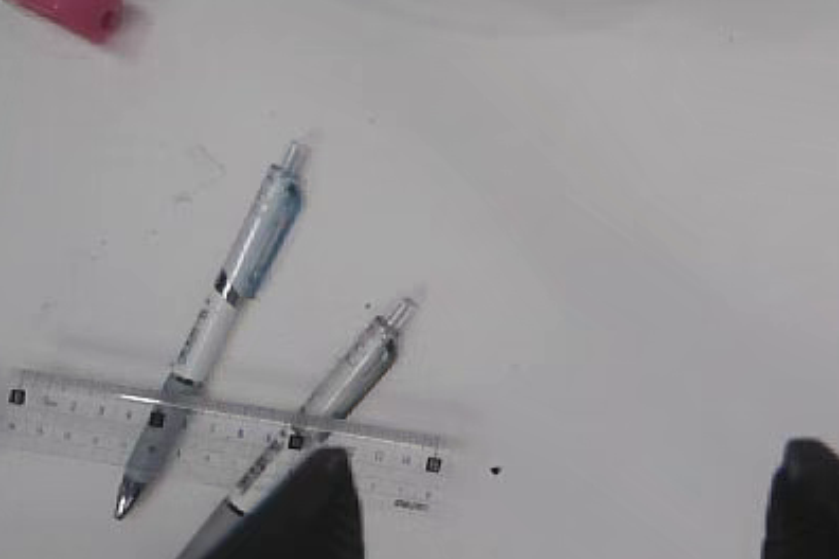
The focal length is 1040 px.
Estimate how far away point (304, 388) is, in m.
0.387
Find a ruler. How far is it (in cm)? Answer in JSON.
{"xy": [73, 418], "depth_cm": 37.5}
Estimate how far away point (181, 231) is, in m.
0.391
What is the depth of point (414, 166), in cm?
39.3
